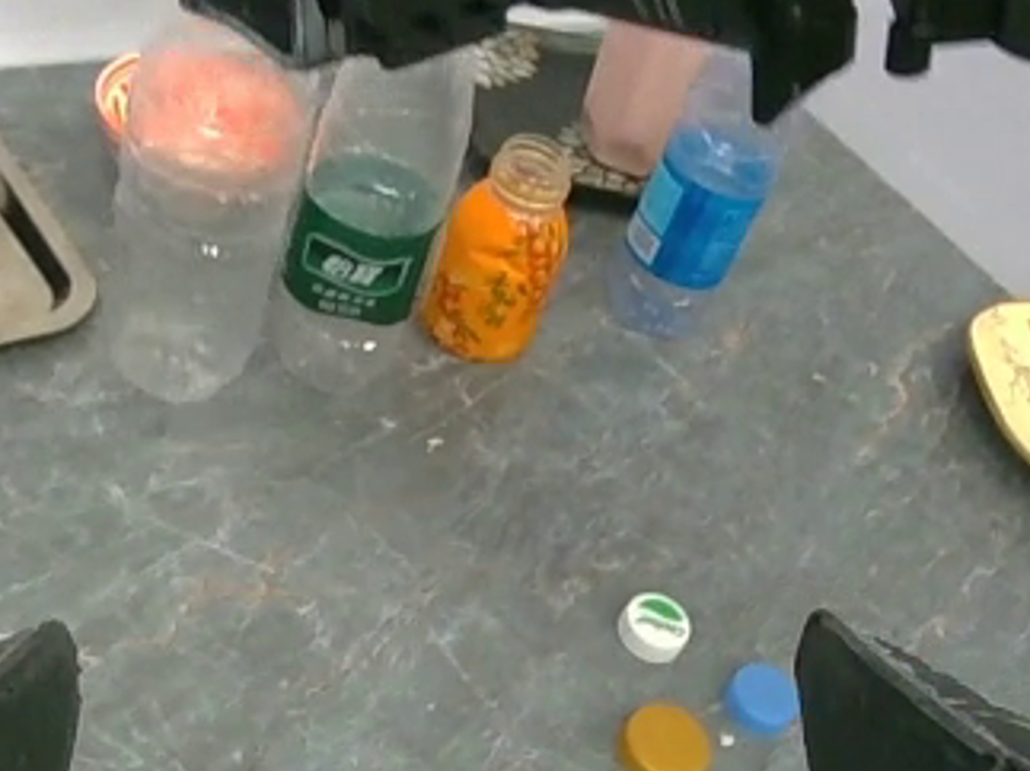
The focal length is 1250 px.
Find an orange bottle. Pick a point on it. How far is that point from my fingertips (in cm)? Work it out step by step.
Where the fingertips would meet: at (438, 651), depth ≈ 14.9 cm
Orange bottle: at (508, 227), depth ≈ 62.3 cm
Forward = object depth − fingertip depth = 62.3 − 14.9 = 47.4 cm
Right of the fingertips ≈ 3.0 cm
Down from the fingertips ≈ -15.2 cm
Total distance = √(forward² + right² + down²) = √(47.4² + 3.0² + (-15.2)²) = 49.9 cm
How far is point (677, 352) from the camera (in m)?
0.738
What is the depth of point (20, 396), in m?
0.578
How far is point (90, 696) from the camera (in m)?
0.488
